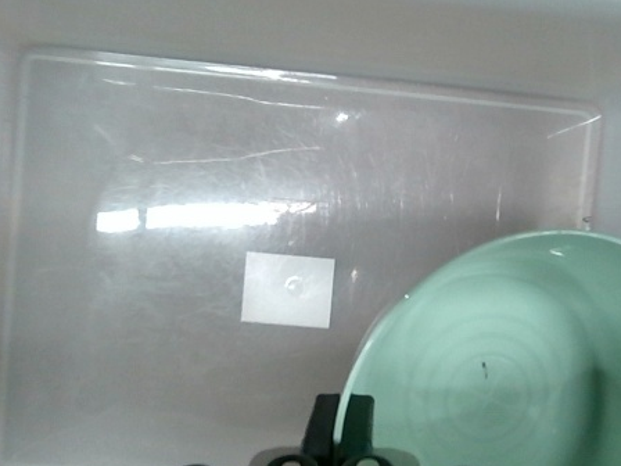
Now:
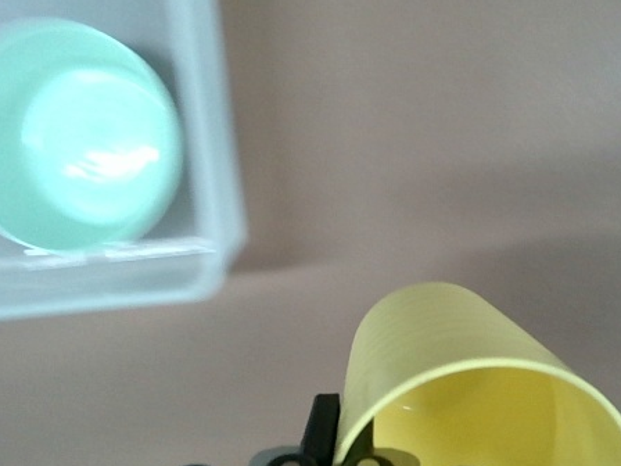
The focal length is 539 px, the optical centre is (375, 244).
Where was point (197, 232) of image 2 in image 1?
out of view
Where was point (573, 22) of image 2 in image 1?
out of view
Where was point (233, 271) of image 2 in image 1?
out of view
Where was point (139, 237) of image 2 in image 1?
out of view
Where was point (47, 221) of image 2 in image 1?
hidden
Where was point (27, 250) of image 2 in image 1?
out of view
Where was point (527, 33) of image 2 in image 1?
out of view
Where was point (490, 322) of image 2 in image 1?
out of view
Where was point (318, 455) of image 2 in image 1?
on the gripper
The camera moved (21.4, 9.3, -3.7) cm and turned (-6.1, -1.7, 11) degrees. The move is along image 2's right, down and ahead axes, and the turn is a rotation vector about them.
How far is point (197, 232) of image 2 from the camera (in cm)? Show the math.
Same point in image 1: out of view, so can't triangulate
Depth by eye ≈ 33.0 cm
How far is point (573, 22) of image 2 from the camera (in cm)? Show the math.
Same point in image 1: out of view, so can't triangulate
Depth by eye ≈ 32.0 cm
